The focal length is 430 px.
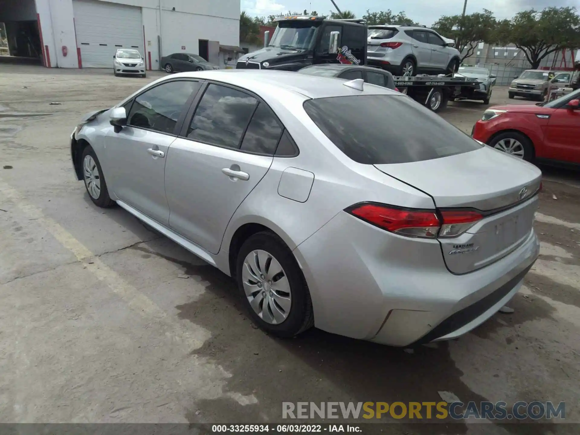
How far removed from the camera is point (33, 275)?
3.50m

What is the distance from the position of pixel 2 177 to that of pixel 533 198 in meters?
6.28

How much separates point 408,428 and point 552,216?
14.7 feet

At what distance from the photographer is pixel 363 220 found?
223cm

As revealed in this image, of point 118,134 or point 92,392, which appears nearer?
point 92,392

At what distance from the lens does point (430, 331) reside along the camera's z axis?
2.29 meters

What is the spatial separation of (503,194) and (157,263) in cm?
283

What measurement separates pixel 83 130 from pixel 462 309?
4.34 meters

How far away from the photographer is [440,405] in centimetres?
246

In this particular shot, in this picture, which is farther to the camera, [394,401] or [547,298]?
[547,298]

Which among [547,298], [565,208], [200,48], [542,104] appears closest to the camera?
[547,298]

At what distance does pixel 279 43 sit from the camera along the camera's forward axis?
38.0 ft

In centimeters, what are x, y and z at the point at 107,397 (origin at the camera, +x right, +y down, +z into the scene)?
(-101, 99, 236)

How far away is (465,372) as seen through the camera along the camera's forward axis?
2.72m

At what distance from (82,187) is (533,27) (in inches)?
1908

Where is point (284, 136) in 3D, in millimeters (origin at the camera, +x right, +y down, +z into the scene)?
(-38, -520, 2740)

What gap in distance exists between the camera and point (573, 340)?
308 cm

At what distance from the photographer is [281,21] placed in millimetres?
11555

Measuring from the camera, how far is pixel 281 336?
284 centimetres

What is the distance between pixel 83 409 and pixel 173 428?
0.51m

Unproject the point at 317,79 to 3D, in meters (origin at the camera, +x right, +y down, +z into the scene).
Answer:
(0.22, -1.10, 3.43)

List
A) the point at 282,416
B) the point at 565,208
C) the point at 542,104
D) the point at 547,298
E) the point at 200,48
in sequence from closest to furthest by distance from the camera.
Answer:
the point at 282,416 < the point at 547,298 < the point at 565,208 < the point at 542,104 < the point at 200,48

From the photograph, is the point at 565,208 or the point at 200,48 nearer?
the point at 565,208
